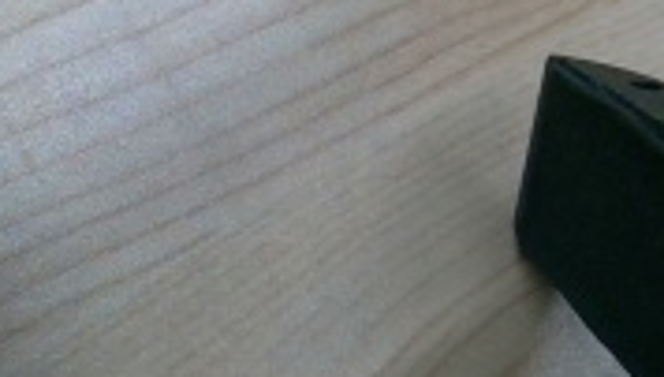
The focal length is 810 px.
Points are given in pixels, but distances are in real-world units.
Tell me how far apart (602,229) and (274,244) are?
0.037 m

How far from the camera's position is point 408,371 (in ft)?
0.337

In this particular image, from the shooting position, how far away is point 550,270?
0.104m

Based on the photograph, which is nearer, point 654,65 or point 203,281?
point 203,281

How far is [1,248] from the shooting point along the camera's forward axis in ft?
0.317

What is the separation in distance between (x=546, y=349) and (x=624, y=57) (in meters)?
0.045

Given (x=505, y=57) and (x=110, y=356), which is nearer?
(x=110, y=356)

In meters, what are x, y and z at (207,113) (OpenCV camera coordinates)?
(-0.017, -0.010, 0.109)

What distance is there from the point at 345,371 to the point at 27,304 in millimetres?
39

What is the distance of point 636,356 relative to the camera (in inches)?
3.41

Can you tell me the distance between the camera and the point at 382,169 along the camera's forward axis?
4.38 inches

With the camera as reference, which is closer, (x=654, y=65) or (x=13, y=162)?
(x=13, y=162)

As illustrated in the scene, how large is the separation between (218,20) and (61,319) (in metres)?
0.047

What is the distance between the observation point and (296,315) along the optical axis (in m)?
0.102

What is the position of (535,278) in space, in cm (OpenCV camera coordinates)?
(2.5, 1.1, 11.0)

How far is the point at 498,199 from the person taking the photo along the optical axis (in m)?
0.113

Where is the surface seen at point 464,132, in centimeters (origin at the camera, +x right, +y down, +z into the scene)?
(1.7, -0.8, 11.6)

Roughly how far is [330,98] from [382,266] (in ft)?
0.079

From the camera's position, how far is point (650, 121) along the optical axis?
8.3cm

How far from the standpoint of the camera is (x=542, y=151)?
9.7 centimetres
